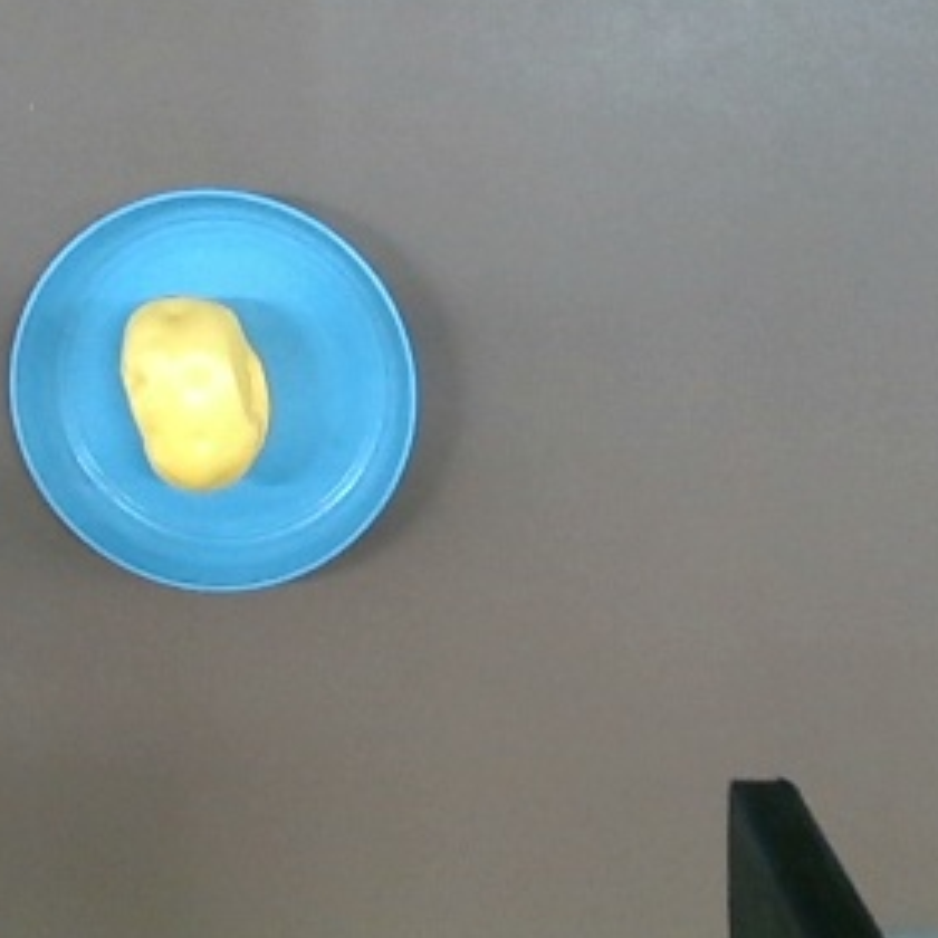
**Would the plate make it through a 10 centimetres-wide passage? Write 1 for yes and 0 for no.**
0

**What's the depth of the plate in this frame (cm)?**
63.3 centimetres

